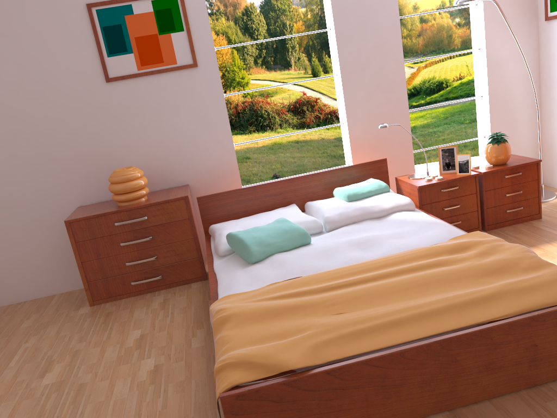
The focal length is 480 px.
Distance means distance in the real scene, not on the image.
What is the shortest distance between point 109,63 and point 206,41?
69cm

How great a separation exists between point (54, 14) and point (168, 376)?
8.14 ft

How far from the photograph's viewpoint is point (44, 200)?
347 centimetres

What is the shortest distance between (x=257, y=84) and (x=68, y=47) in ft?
8.59

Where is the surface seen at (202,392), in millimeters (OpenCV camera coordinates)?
(-337, 810, 2129)

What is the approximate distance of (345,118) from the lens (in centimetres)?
375

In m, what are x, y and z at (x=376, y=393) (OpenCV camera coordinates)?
(0.34, 0.64, 1.69)

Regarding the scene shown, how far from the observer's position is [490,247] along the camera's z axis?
2.24 m

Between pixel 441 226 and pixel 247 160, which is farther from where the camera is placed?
pixel 247 160

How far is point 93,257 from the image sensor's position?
3.22 metres

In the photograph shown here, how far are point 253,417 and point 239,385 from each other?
0.11 m

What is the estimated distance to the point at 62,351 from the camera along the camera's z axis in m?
2.73

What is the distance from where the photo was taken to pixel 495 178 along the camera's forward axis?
10.8ft

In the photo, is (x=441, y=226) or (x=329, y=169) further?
(x=329, y=169)

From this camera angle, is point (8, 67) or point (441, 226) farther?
point (8, 67)

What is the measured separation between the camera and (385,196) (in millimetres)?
3191

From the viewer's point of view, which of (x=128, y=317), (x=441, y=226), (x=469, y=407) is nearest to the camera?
(x=469, y=407)

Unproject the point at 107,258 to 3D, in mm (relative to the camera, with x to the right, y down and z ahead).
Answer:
(-1146, 331, 3241)

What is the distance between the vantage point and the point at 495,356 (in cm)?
174

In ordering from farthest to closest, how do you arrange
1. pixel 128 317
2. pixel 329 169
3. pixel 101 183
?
1. pixel 329 169
2. pixel 101 183
3. pixel 128 317

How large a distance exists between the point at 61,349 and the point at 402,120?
2.87 meters

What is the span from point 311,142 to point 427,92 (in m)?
1.47

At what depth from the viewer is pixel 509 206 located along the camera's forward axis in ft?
11.0
